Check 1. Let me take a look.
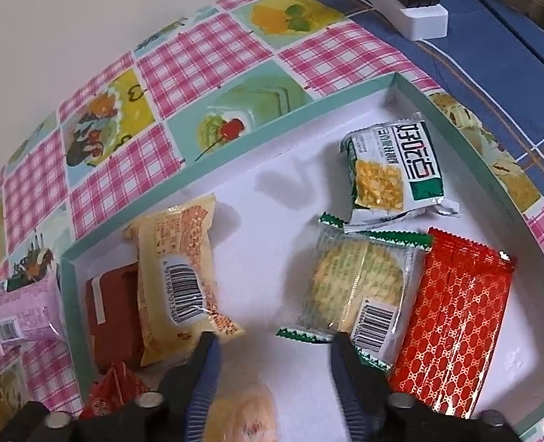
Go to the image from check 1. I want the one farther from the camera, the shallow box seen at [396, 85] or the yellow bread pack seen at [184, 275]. The shallow box
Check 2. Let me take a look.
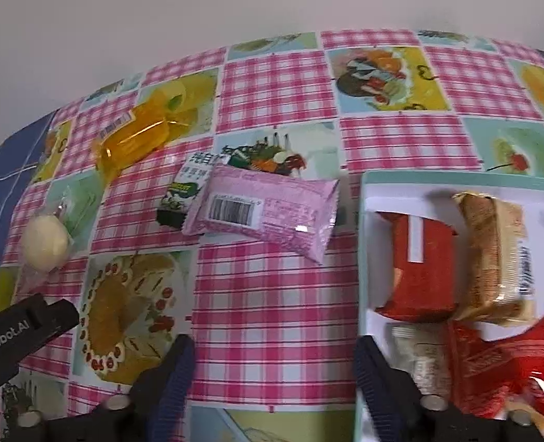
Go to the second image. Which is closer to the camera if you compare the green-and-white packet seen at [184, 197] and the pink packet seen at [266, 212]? The pink packet
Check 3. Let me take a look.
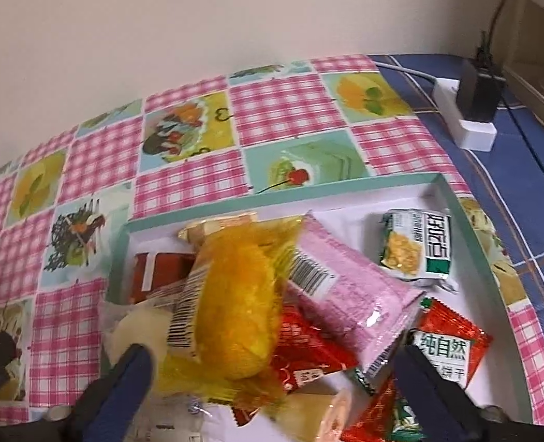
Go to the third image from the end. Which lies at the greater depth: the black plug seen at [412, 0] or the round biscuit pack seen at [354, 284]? The black plug
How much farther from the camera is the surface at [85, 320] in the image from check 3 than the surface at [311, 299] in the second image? 33 mm
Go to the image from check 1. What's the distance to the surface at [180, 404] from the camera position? 70 mm
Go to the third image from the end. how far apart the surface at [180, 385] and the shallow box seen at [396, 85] 223 mm
